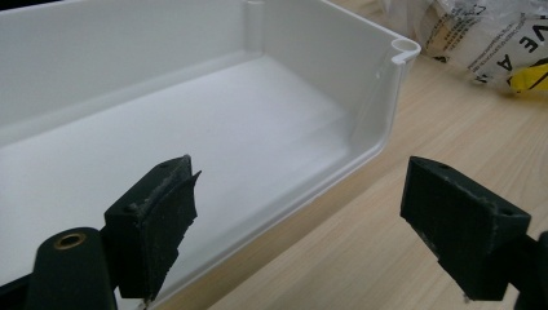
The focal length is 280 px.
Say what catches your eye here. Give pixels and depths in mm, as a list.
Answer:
- wooden table (414, 257): 173 mm

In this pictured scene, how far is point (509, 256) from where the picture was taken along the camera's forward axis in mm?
66

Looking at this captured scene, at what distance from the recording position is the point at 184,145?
225 mm

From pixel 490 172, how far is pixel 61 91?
0.359 m

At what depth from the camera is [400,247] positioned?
0.581 ft

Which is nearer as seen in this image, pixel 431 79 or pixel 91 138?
pixel 91 138

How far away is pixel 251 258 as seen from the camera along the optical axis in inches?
6.61

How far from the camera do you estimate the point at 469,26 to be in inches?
10.19

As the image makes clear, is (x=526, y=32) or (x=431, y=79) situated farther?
(x=431, y=79)

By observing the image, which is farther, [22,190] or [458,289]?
[22,190]

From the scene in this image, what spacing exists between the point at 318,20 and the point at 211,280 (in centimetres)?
21.7

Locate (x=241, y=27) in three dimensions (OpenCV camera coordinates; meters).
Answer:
(-0.036, -0.138, 0.302)

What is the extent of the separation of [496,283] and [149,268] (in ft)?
0.277

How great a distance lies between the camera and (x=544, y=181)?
8.64 inches

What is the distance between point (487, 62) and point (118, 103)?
0.354 m

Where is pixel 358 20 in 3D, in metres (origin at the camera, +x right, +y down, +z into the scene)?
(0.063, -0.102, 0.210)

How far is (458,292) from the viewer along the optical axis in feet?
0.528

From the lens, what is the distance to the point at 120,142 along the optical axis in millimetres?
224
